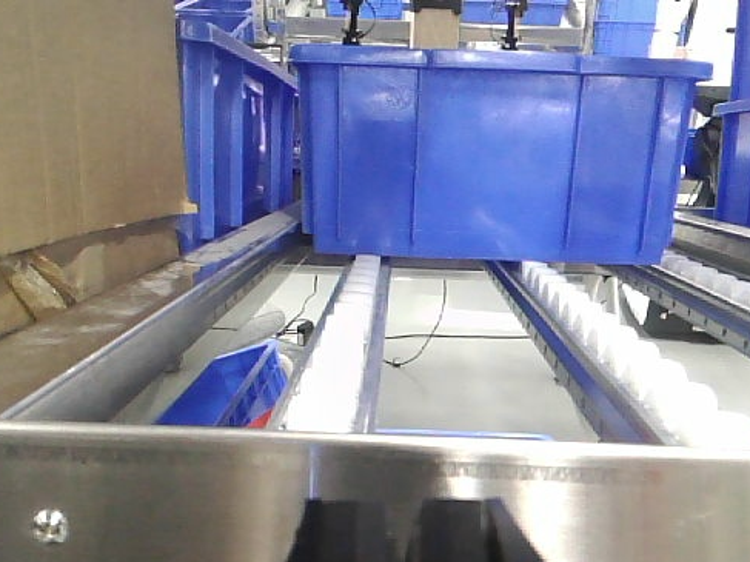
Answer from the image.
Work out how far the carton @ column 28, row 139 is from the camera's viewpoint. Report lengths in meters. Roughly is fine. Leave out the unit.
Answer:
0.34
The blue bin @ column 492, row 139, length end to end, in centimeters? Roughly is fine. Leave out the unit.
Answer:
34
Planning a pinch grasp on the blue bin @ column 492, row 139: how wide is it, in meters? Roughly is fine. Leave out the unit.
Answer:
0.18
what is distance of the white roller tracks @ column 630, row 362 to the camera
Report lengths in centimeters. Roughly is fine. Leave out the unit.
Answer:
39
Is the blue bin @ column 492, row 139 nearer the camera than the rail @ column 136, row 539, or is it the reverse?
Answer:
rail
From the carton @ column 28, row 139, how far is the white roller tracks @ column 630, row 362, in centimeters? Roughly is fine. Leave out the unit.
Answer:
30
